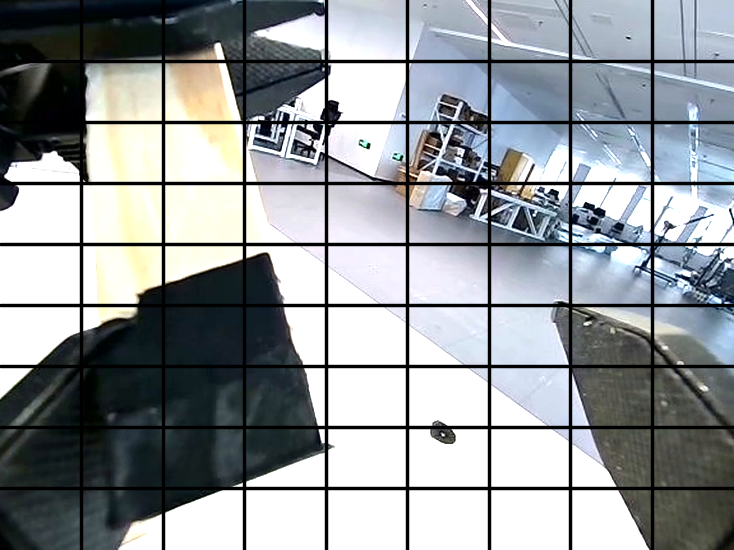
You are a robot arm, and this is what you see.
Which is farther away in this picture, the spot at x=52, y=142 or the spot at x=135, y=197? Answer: spot at x=52, y=142
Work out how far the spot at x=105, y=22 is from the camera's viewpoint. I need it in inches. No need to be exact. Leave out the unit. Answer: 4
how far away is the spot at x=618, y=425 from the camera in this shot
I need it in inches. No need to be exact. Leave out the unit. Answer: 3
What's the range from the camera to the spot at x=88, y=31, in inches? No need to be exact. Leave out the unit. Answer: 4
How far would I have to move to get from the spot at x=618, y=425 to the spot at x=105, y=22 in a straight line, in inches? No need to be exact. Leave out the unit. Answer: 6
